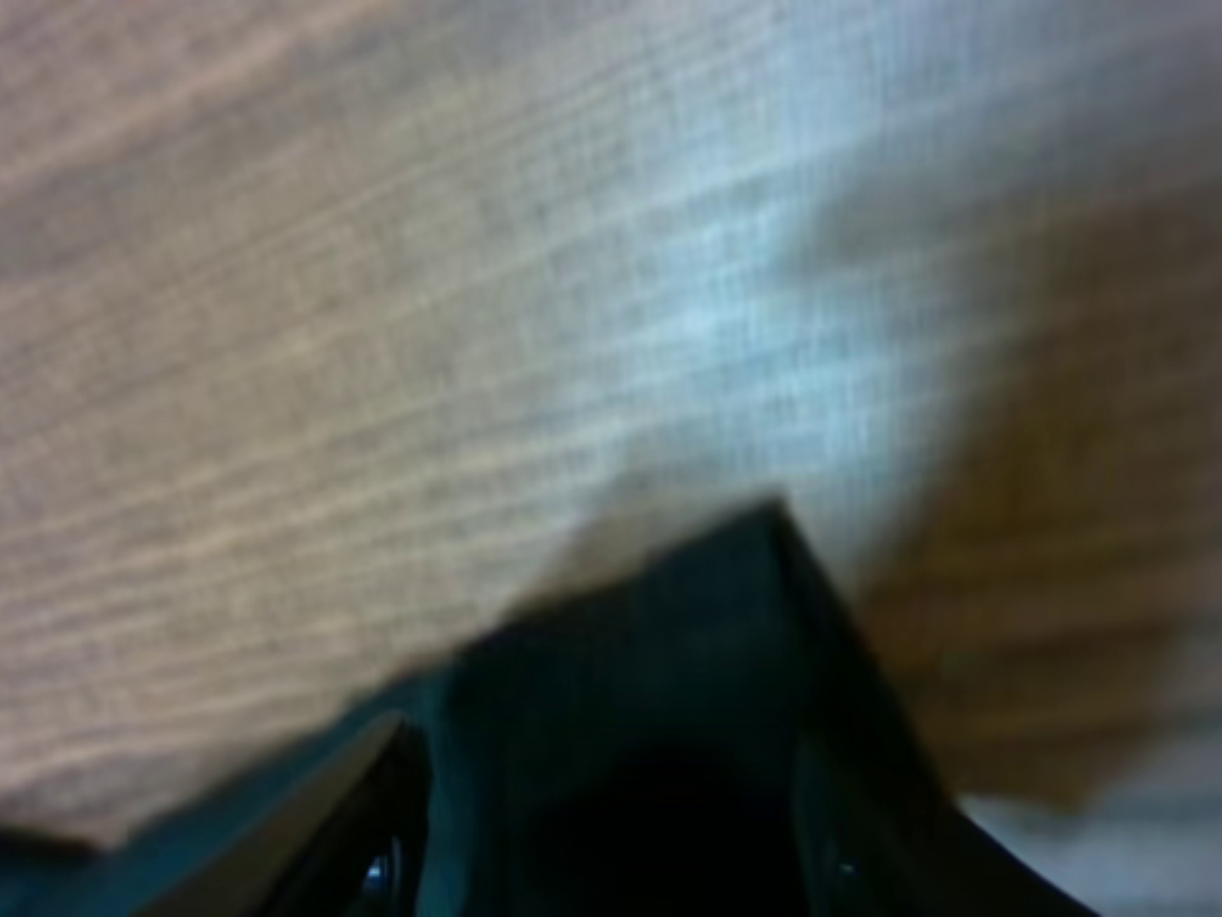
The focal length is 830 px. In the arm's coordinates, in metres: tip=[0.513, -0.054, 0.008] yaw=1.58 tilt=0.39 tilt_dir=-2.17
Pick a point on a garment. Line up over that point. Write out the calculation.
Garment: pixel (663, 765)
Where the gripper would land: (644, 697)
Error right in the picture ≈ 0.003 m
Error up in the picture ≈ -0.009 m
Picture right, in the arm's axes = (cos(yaw), sin(yaw)) = (cos(1.58), sin(1.58)) = (-0.009, 1.000)
Picture up, in the arm's axes = (-sin(yaw), cos(yaw)) = (-1.000, -0.009)
Move = error right · picture right + error up · picture up = 0.003 · (-0.009, 1.000) + (-0.009) · (-1.000, -0.009) = (0.009, 0.003) m
Goal = tip + move = (0.513, -0.054) + (0.009, 0.003) = (0.522, -0.051) m
Distance to move = √(0.009² + 0.003²) = 0.009 m
Lined up already (within 0.02 m)? 0.009 < 0.02, so yes
